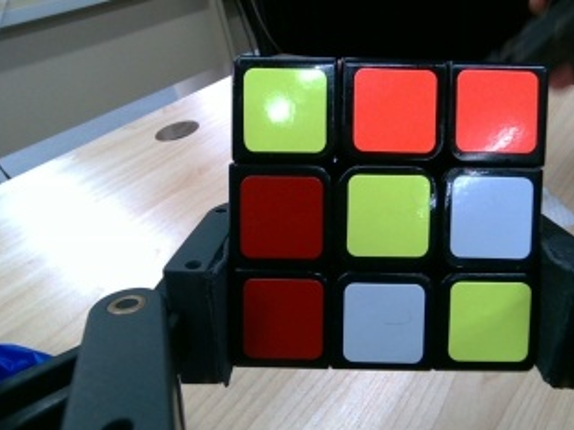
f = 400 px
From the image, the width of the colour cube seen at <390, 148> is estimated at 0.06 m.
Along the camera's viewing axis, the colour cube seen at <390, 148> is 0.08 m out.
